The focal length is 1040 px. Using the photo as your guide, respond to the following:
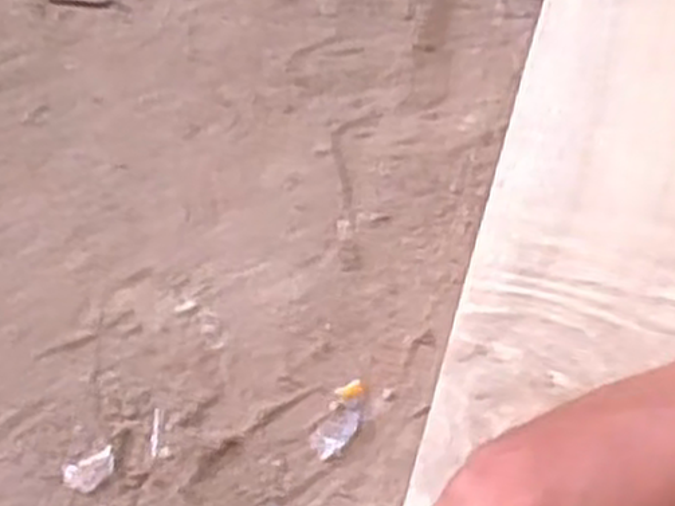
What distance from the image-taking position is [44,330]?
28.24 inches

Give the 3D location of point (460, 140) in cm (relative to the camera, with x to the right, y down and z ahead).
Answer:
(9.2, -8.3, 77.4)

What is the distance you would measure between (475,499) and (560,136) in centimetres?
41.8

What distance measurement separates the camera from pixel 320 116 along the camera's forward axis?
79.7cm

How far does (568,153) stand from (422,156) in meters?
0.133

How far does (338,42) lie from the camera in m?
0.828

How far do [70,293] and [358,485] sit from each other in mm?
245

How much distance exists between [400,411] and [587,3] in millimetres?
311

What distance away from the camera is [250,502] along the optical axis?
0.647 m

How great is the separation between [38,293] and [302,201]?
194mm

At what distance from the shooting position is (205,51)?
0.837 metres

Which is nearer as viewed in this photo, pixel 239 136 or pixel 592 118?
pixel 592 118

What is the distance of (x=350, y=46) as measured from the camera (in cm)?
82.5

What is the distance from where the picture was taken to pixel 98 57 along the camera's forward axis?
0.850m

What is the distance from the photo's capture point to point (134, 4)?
2.873ft

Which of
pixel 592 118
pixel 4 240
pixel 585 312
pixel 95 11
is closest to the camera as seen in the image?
pixel 585 312

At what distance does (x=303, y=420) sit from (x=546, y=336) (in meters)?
0.167

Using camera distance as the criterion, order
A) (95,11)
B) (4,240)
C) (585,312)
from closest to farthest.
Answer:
1. (585,312)
2. (4,240)
3. (95,11)

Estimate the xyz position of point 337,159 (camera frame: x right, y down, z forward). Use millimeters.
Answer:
(0, -69, 776)

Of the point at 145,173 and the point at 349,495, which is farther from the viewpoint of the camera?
the point at 145,173

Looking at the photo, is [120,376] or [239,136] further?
[239,136]

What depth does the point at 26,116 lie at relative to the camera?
2.716 feet

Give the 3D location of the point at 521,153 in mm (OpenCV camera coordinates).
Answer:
(119, -64, 673)
